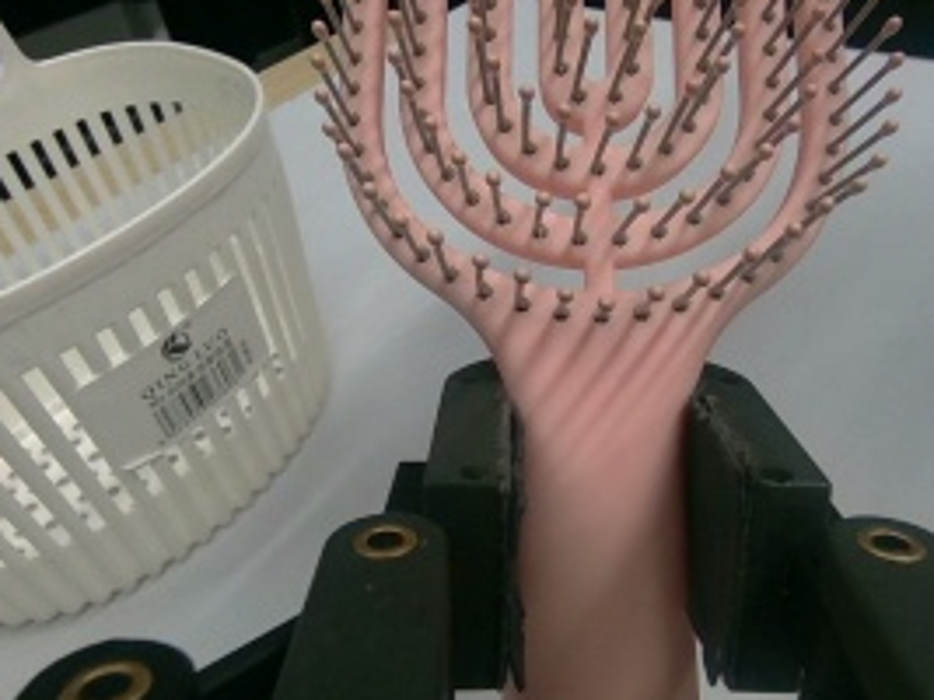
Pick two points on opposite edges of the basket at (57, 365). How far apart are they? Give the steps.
Real size ≈ 16.7 cm
Edge pixels: (55, 61), (55, 614)
Apparent size = 614 - 61 = 553 px
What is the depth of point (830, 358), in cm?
26.7
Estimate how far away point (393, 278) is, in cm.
31.8
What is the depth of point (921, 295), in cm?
28.7
